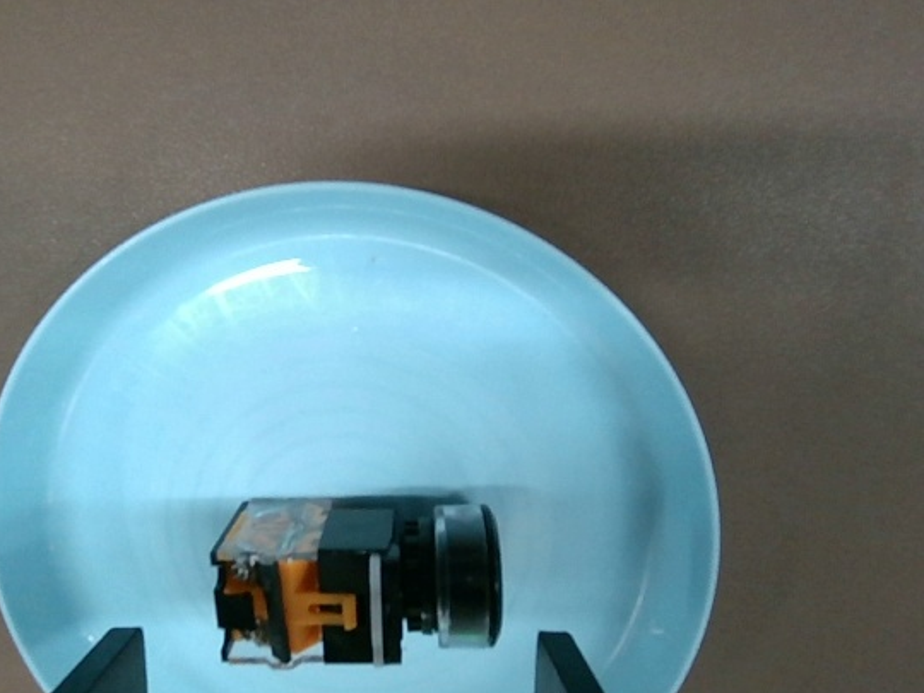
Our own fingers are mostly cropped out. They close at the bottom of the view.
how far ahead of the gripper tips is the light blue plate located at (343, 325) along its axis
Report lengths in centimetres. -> 0.8 cm forward.
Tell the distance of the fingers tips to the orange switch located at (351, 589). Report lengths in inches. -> Looks like 1.1 in.
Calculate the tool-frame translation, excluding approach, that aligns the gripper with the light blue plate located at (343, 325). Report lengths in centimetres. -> The gripper should go 0.1 cm right and 8.4 cm up.
